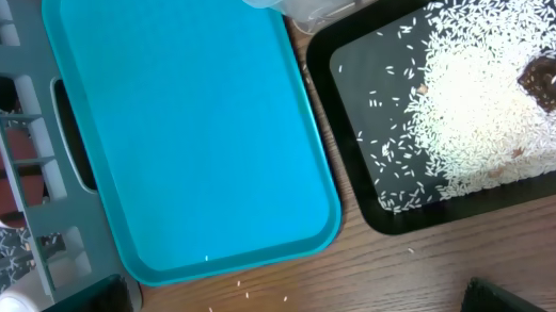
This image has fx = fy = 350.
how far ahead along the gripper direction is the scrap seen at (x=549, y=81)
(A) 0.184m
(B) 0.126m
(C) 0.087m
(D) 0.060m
A
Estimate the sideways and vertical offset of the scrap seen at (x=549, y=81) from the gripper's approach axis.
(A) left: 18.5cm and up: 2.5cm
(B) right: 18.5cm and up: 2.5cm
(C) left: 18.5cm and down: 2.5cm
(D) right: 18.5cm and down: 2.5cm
B
